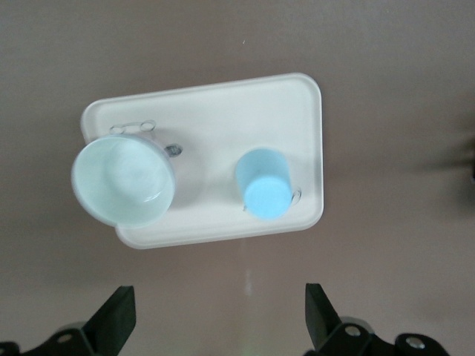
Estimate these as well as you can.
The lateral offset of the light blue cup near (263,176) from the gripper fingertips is 1.4 inches to the right.
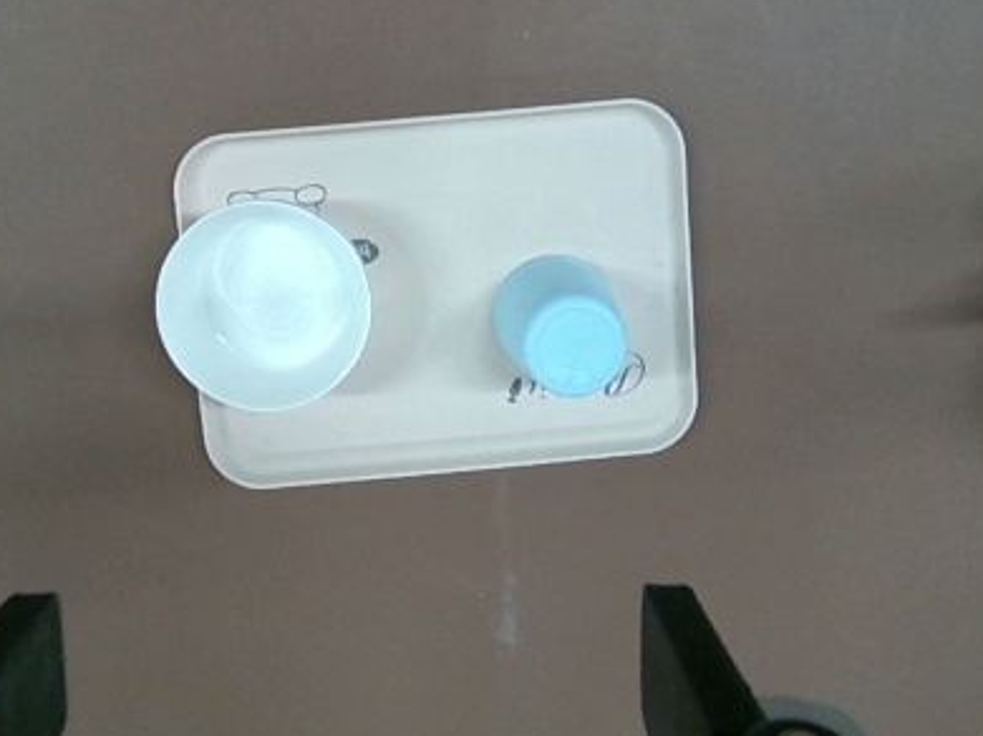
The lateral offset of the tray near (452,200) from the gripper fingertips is 1.2 inches to the right.
